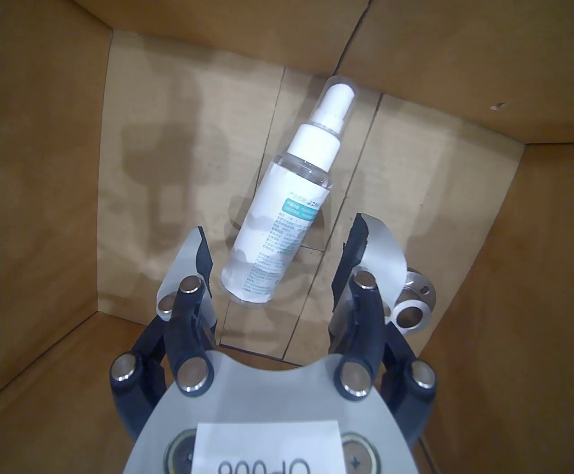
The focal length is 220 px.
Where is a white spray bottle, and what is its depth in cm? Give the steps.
Position in the image: (288, 217)
Edge pixels: (234, 296), (352, 84)
Size in the image = √((352 - 234)² + (296 - 84)²) = 243 px
Physical size ≈ 13.6 cm
Depth = focal length · physical size / size in the image = 220 · 13.6 / 243 = 12.3 cm
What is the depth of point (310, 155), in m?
0.108
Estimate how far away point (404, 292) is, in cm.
15.1
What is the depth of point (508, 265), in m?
0.128
